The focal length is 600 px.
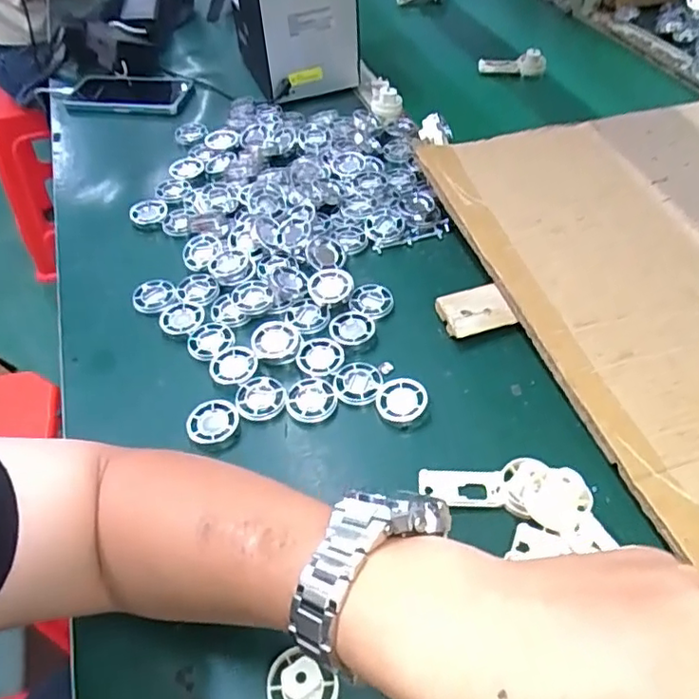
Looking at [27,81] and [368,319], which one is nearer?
[368,319]

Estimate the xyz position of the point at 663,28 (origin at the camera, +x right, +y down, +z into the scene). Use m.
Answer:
(0.512, -0.525, 0.982)

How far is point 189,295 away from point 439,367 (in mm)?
238

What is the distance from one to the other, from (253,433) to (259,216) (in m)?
0.24

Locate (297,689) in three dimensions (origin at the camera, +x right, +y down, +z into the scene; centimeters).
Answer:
(-2.8, 18.5, 32.6)

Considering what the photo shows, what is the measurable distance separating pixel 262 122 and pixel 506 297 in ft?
1.32

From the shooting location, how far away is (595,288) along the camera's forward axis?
519 mm

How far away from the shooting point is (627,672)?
0.563 ft

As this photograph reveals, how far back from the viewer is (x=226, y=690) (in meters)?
0.35

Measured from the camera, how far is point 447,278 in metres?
0.56

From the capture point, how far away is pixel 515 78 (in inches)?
35.85

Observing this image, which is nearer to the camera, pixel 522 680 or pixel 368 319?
pixel 522 680

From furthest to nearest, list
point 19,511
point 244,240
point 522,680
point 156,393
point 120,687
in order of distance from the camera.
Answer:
point 244,240
point 156,393
point 120,687
point 19,511
point 522,680

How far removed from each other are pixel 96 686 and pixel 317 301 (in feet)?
1.07

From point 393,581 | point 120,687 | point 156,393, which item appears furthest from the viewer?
point 156,393

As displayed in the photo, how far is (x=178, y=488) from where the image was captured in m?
0.31

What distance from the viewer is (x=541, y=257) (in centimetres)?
54.0

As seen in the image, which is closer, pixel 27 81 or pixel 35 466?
pixel 35 466

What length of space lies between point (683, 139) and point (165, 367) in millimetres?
615

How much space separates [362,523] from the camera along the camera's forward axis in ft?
0.77

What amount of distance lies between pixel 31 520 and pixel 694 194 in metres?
0.65

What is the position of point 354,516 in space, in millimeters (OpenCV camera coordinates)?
(2, 66, 239)

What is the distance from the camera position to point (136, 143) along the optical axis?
79.7cm
